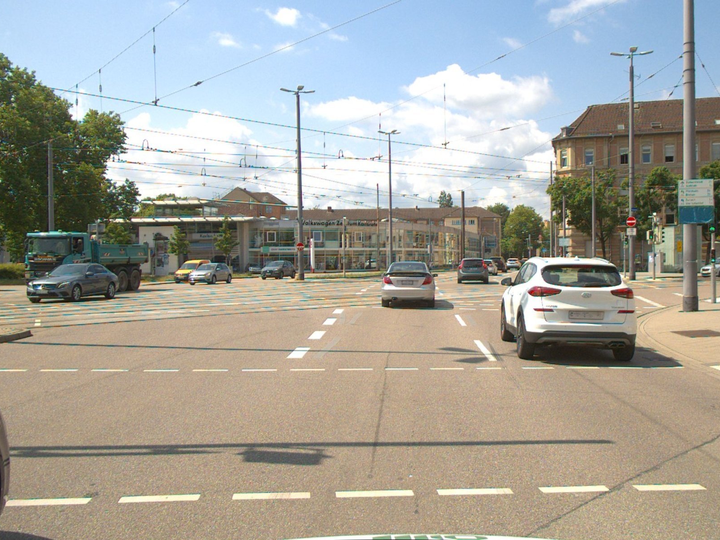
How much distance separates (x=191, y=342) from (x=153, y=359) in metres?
2.34

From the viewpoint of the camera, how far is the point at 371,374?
10227mm

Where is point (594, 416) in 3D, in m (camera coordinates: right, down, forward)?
(2.37, 1.41, 7.24)

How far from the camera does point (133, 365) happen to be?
11.0m

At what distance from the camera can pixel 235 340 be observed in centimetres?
1449

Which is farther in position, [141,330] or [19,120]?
[19,120]

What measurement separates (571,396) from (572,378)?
4.62 feet

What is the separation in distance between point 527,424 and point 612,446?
1.09 m

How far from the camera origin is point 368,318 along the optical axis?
19047 mm

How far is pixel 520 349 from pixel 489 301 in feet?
40.7

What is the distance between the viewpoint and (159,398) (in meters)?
8.30

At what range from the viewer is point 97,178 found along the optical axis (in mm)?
72328

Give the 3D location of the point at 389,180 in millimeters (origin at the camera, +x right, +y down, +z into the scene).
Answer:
(3177, -8928, 76231)

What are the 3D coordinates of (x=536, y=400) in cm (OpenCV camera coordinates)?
(201, 142, 823)

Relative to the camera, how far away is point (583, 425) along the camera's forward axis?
689 centimetres

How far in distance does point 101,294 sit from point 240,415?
25018 millimetres

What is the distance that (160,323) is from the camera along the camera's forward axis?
17.7 m

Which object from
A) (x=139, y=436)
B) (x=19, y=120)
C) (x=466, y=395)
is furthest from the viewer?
(x=19, y=120)

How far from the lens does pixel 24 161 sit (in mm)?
64102

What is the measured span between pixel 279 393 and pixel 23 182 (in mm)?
61079

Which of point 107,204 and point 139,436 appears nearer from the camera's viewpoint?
point 139,436

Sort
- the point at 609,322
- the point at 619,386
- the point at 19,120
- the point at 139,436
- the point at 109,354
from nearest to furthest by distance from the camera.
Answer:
the point at 139,436
the point at 619,386
the point at 609,322
the point at 109,354
the point at 19,120

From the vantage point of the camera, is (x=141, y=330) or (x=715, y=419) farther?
(x=141, y=330)
